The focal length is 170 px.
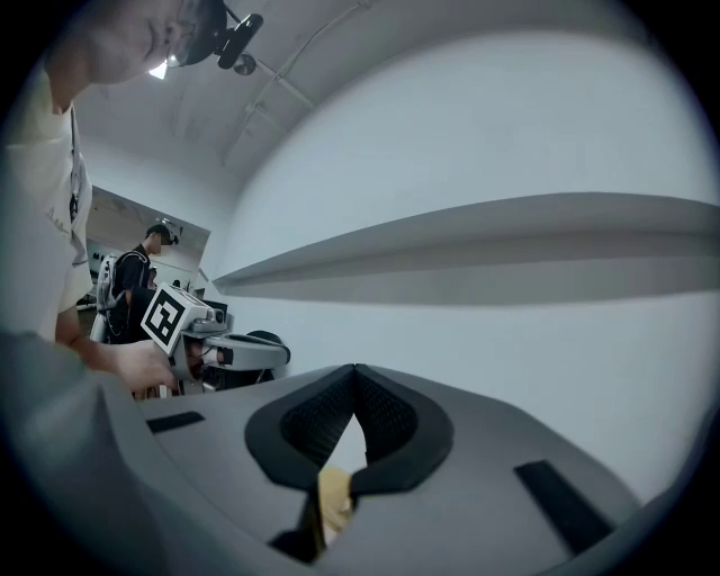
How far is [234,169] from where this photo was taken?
2.060 m

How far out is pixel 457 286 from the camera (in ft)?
1.269

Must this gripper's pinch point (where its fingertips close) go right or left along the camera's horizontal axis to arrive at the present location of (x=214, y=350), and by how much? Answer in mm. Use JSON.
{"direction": "left", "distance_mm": 158}

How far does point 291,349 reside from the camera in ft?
2.330

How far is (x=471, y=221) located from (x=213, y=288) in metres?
2.827

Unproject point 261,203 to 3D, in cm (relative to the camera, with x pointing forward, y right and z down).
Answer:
(104.3, -69.5, -58.0)

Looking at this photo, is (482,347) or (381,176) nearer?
(482,347)

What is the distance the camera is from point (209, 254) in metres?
1.923

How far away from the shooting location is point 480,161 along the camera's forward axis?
245 millimetres

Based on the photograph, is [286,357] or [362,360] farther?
[362,360]

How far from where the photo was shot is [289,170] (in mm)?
883

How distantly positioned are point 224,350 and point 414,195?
40.8cm

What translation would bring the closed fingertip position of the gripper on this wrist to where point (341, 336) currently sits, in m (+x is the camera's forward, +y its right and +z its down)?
(0.457, -0.054, 0.127)

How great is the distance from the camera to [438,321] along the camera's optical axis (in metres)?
0.396

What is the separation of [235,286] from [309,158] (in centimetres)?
143.3

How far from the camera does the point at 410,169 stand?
343 millimetres

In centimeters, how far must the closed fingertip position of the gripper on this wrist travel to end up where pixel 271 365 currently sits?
13.6

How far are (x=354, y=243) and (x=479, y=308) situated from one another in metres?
0.364

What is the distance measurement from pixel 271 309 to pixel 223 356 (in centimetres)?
82.7

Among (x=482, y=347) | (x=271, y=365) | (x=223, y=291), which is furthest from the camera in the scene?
(x=223, y=291)

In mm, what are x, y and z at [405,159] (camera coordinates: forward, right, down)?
(359, 115, -312)

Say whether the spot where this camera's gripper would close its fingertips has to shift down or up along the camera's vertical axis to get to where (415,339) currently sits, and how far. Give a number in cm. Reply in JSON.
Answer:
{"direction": "down", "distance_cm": 9.0}

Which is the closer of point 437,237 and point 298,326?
point 437,237

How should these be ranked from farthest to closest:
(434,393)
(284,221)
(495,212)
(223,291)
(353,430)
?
(223,291) > (284,221) > (353,430) > (495,212) > (434,393)

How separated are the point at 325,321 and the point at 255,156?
8.896 ft

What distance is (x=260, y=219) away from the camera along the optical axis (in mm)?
929

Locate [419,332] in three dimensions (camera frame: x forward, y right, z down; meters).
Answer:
(0.417, 0.155, 0.124)
